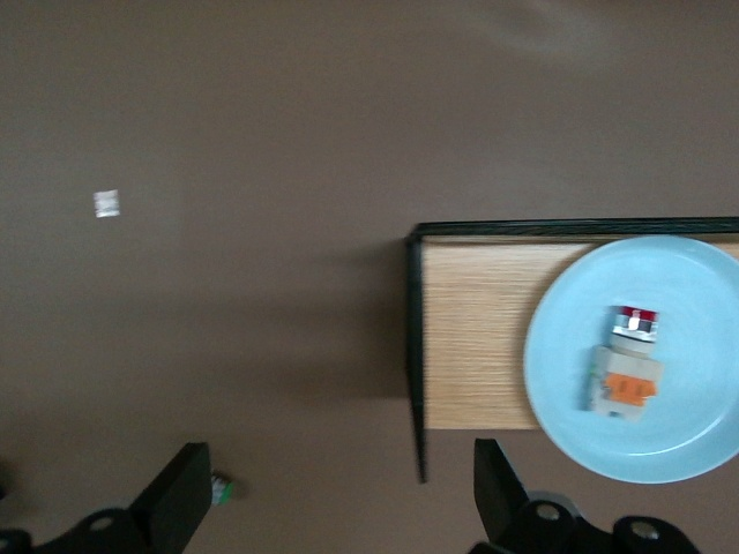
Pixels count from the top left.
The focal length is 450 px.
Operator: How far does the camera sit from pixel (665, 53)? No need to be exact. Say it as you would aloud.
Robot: Forty-eight centimetres.
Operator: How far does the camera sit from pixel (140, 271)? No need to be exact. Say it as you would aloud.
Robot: Fifty-two centimetres.
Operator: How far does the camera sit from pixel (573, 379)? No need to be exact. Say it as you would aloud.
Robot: Thirty-four centimetres.
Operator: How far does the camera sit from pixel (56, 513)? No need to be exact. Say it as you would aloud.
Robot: Fifty-five centimetres.
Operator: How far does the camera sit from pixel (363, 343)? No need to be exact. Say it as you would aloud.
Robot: Fifty-two centimetres.
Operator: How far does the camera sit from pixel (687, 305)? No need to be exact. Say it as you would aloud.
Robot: Thirty-three centimetres.
